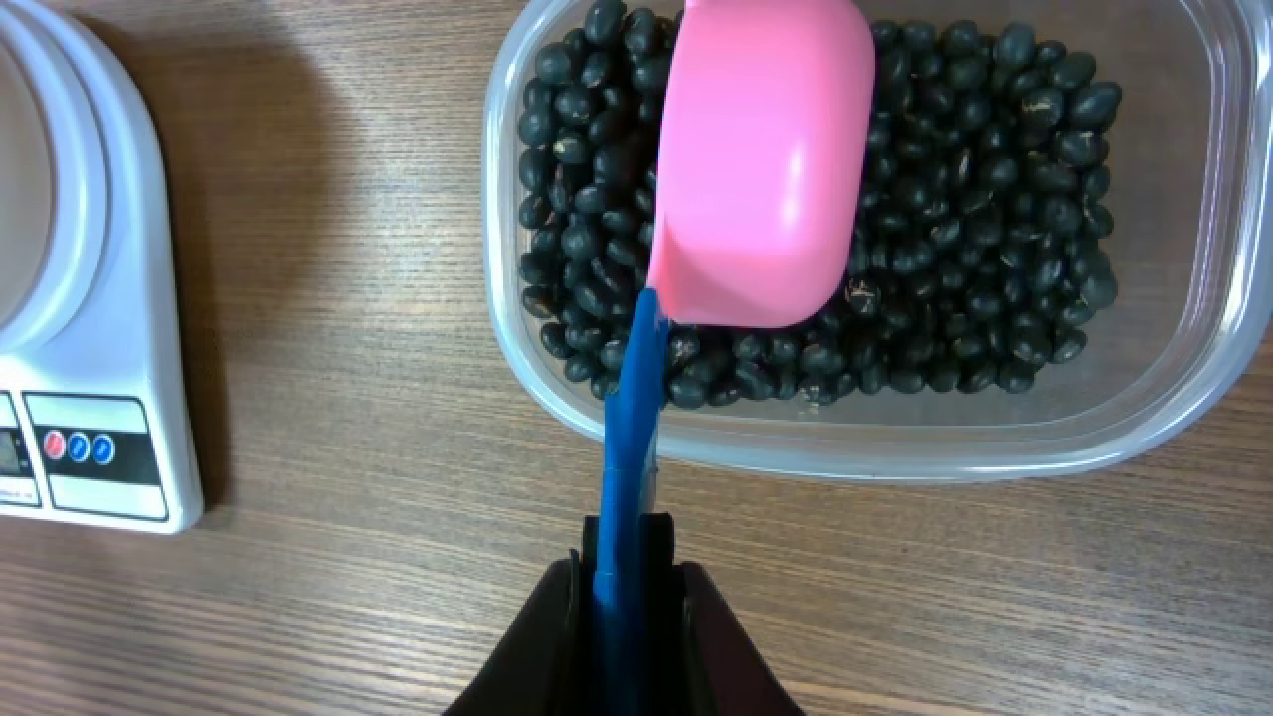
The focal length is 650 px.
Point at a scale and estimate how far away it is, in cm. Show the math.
Location: (100, 468)
Edge pixels: (101, 44), (101, 526)
Apparent size = 526 − 44 = 482 px
Physical size ≈ 19.9 cm
Depth = focal length × physical size ÷ apparent size = 650 × 19.9 ÷ 482 = 26.8 cm
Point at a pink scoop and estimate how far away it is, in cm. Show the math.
Location: (766, 112)
Edge pixels: (661, 150), (861, 172)
Apparent size = √((861 − 661)² + (172 − 150)²) = 201 px
Physical size ≈ 3.9 cm
Depth = focal length × physical size ÷ apparent size = 650 × 3.9 ÷ 201 = 12.6 cm
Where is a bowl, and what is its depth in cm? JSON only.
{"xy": [1178, 48], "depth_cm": 17.6}
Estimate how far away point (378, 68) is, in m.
0.237
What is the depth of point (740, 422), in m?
0.156
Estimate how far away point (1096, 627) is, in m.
0.200
